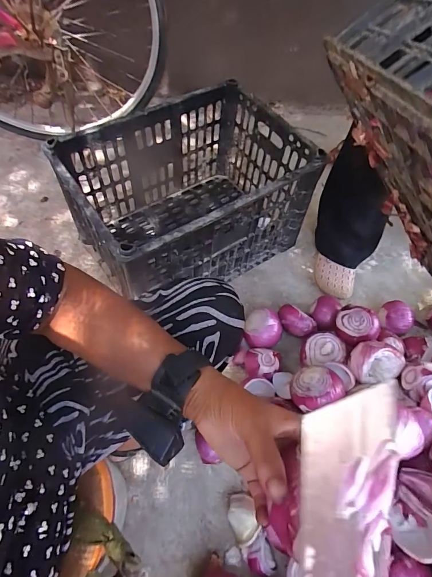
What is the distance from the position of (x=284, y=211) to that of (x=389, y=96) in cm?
52.9

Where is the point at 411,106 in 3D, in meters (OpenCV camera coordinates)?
(0.131, -0.122, 0.231)

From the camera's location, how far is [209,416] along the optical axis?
299mm

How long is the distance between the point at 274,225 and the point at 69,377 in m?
0.587

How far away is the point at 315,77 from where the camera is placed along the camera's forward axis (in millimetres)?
1282

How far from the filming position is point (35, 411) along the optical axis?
14.07 inches

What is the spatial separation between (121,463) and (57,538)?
13.03 inches

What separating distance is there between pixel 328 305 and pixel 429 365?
22.6 centimetres

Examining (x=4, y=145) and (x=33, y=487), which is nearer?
(x=33, y=487)

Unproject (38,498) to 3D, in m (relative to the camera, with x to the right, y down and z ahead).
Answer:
(-0.161, 0.190, 0.312)

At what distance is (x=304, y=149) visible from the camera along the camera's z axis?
2.402 ft

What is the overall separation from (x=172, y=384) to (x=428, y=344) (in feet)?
2.059

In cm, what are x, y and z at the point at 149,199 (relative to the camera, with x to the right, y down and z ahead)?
(-18.0, -24.1, 93.1)

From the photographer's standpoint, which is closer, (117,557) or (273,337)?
(117,557)

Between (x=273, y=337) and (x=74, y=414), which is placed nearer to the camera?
(x=74, y=414)

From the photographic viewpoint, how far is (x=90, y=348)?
332 mm

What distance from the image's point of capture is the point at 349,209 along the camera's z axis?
2.613 feet

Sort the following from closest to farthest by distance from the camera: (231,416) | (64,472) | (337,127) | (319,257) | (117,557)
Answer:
1. (231,416)
2. (64,472)
3. (117,557)
4. (319,257)
5. (337,127)

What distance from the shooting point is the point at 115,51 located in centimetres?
83.6

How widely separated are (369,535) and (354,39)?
447 millimetres

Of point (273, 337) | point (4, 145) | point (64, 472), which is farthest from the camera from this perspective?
point (4, 145)

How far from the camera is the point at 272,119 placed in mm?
758

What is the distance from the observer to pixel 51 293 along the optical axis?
0.314m
